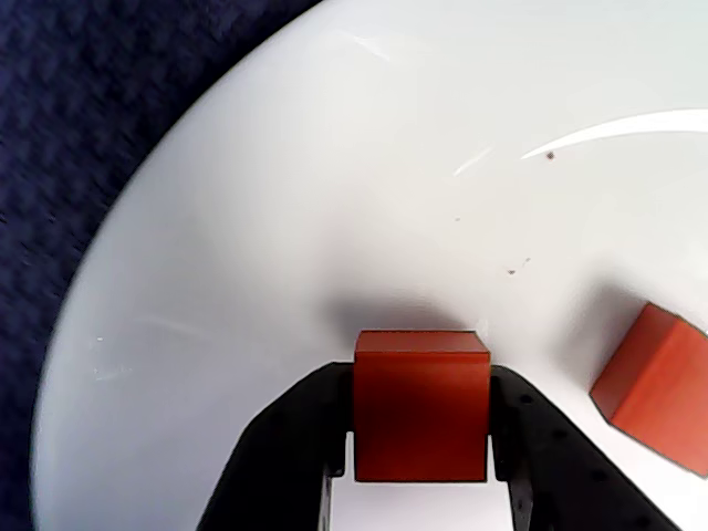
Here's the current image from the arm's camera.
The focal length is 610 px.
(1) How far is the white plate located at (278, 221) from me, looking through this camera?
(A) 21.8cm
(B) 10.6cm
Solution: (B)
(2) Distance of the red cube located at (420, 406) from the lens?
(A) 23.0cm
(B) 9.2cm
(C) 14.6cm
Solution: (B)
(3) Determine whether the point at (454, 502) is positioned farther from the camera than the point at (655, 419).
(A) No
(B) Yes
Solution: (B)
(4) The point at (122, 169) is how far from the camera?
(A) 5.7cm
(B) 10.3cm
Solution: (B)
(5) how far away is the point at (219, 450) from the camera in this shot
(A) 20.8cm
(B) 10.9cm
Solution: (B)
